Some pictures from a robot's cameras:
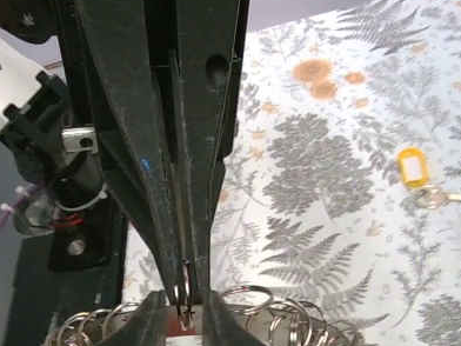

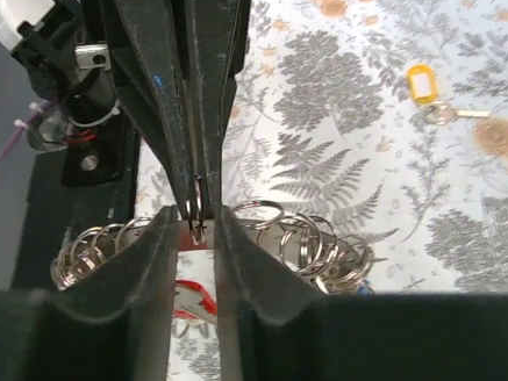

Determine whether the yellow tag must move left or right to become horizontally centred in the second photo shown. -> left
